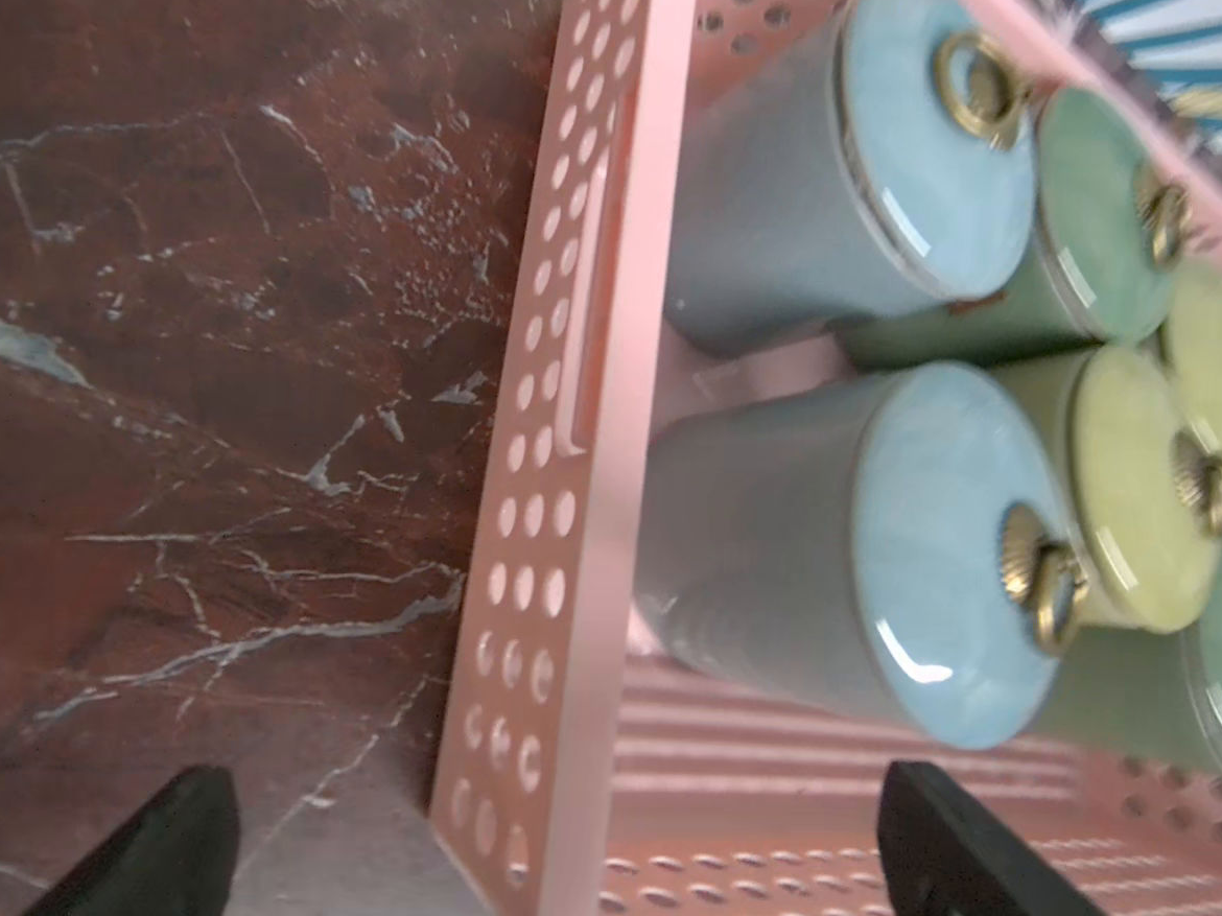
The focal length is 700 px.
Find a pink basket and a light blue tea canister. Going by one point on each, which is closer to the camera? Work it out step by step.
Pink basket: pixel (651, 808), depth ≈ 20.3 cm
Light blue tea canister: pixel (860, 573), depth ≈ 14.2 cm
Depths: 14.2 < 20.3
Closer to the camera: light blue tea canister
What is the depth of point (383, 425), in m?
0.183
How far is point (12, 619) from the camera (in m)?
0.140
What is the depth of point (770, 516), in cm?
16.4
